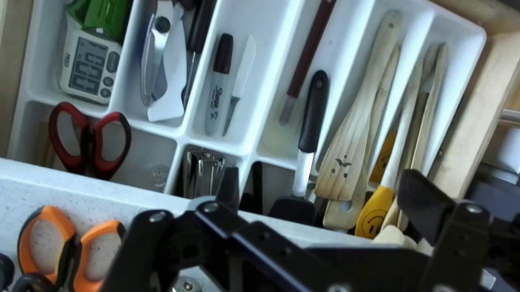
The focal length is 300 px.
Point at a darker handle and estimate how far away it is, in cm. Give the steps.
Position in the image: (318, 90)
Edge pixels: (305, 152), (323, 71)
Apparent span = √((323 - 305)² + (152 - 71)²) = 83 px
True span ≈ 12.4 cm
Depth = focal length × true span / apparent span = 300 × 12.4 / 83 = 44.8 cm
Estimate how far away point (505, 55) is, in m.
0.431
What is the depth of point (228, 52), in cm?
40.8
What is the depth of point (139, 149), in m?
0.397
